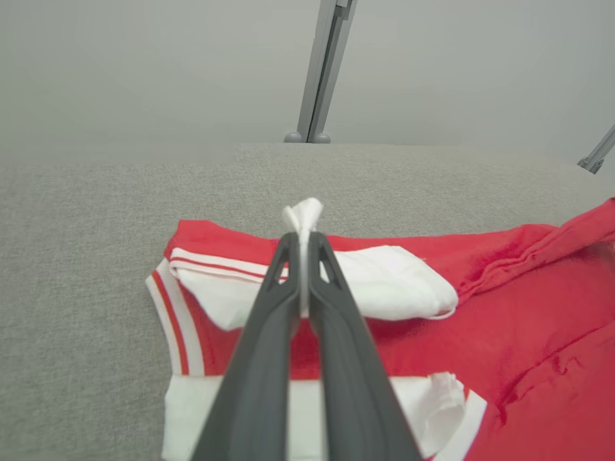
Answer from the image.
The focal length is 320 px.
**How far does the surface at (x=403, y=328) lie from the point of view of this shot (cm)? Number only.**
19.2

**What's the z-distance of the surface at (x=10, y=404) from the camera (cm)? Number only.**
13.6

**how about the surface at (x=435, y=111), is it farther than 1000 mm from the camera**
no

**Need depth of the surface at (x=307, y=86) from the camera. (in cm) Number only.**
61.7

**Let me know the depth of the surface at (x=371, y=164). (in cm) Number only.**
36.7

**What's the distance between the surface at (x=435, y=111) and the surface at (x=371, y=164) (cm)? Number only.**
49.1

